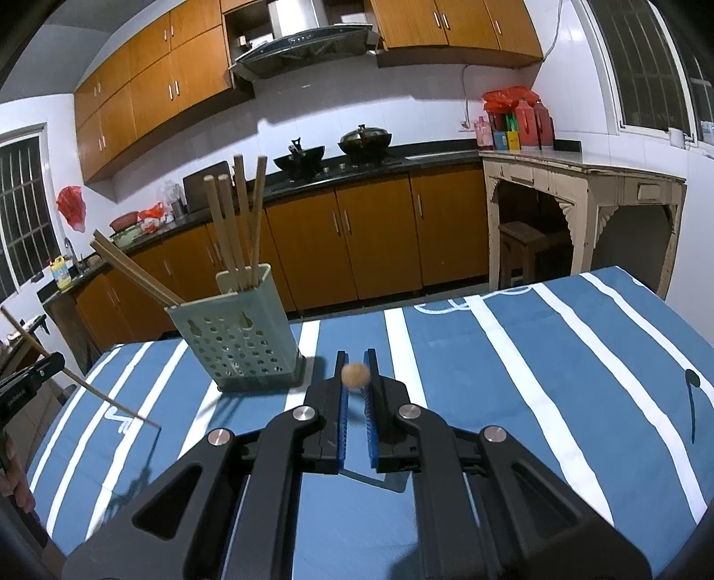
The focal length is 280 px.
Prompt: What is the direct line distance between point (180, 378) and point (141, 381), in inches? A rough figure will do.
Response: Roughly 4 in.

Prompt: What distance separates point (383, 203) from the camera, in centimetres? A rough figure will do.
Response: About 135 cm from the camera.

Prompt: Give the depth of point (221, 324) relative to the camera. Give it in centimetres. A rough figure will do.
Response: Looks like 28 cm.

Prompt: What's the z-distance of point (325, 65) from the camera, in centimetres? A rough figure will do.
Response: I'd estimate 143 cm.

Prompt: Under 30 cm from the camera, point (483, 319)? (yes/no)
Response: No

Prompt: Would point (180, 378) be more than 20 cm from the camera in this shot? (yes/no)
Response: Yes

